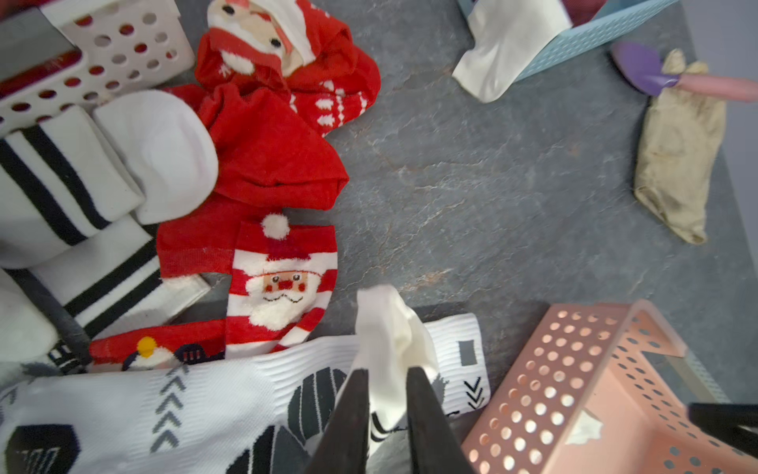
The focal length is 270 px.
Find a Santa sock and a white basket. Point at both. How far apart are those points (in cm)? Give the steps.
Santa sock: at (285, 259), depth ≈ 21.5 cm
White basket: at (140, 58), depth ≈ 18.3 cm
Offset in the image plane ≈ 15.9 cm
Depth offset = 21.5 - 18.3 = 3.2 cm
Distance = √(offset in the image plane² + depth offset²) = √(15.9² + 3.2²) = 16.2 cm
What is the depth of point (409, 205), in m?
0.259
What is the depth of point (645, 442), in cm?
29.7
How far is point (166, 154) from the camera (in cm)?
16.5
